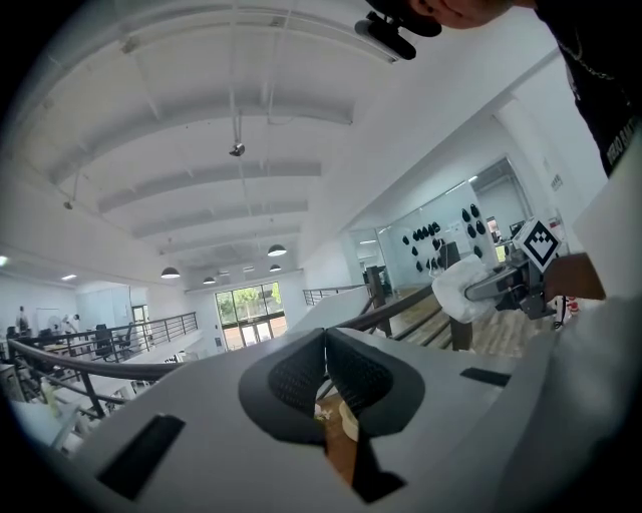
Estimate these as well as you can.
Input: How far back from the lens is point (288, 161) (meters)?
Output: The camera is 2.853 m from point (288, 161).
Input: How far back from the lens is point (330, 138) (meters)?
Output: The camera is 2.477 m from point (330, 138).
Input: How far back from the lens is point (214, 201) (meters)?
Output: The camera is 3.191 m from point (214, 201).
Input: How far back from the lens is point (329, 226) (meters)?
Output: The camera is 3.547 m from point (329, 226).
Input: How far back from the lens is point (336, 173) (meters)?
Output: The camera is 2.846 m from point (336, 173).
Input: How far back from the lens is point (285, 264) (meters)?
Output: The camera is 6.853 m from point (285, 264).
